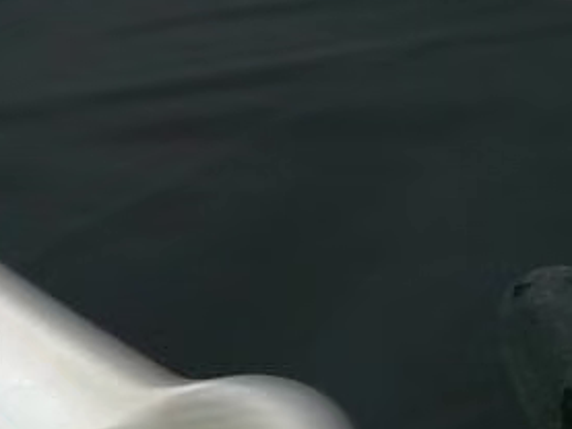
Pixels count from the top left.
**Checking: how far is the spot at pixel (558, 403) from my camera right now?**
3 inches

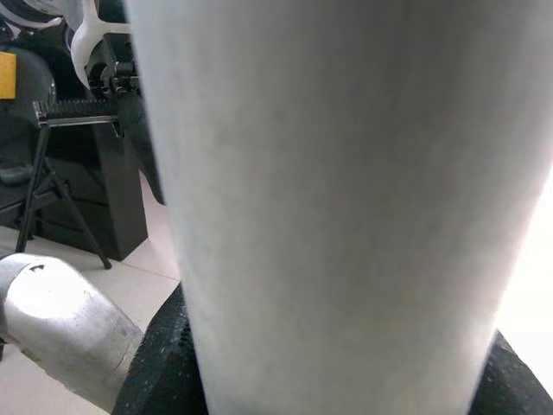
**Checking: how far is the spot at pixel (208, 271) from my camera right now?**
2 inches

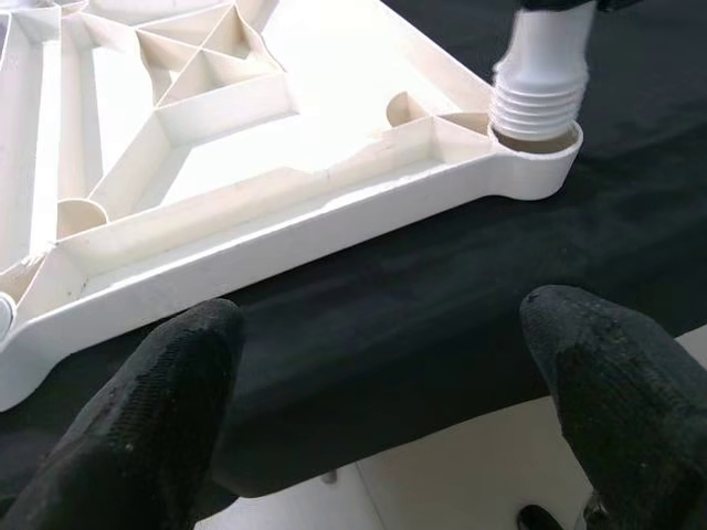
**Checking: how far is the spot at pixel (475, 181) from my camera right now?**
10 inches

